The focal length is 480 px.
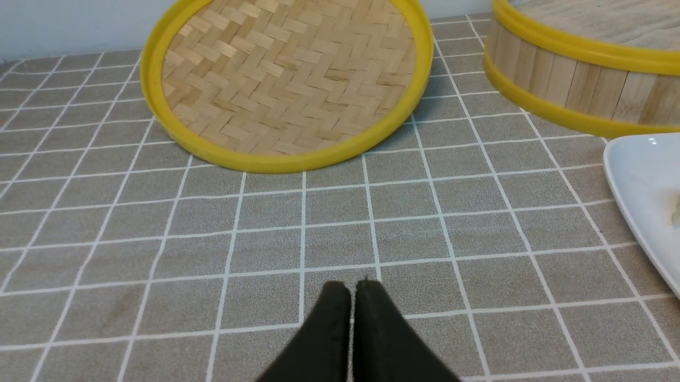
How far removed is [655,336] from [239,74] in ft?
1.240

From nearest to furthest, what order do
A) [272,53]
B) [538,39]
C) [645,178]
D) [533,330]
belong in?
[533,330]
[645,178]
[538,39]
[272,53]

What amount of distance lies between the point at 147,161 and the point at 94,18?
0.272 m

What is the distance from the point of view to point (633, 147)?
0.335m

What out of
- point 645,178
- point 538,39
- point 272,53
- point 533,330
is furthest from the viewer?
point 272,53

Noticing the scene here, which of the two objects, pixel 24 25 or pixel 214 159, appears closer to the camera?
pixel 214 159

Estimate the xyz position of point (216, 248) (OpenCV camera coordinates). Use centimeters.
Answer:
(-8.4, 3.4, 32.0)

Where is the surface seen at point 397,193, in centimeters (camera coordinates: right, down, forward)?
(4.0, -0.2, 34.9)

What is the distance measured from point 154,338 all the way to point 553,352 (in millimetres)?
216

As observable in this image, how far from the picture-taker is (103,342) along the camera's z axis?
0.271m

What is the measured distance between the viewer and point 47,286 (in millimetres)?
304

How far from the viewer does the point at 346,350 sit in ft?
0.294

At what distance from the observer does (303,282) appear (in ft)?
0.962

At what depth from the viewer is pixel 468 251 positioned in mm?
304

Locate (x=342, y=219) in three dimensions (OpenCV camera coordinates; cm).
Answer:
(0.0, 1.5, 33.2)

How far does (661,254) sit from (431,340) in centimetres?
14.5

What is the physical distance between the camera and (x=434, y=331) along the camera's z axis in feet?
0.861

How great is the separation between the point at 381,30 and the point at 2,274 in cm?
36.3

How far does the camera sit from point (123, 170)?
393mm

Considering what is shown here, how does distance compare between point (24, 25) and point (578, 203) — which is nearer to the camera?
point (578, 203)

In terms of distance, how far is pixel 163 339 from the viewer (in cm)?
27.0

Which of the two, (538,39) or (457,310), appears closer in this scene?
(457,310)

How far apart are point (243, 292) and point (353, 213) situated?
0.094 meters
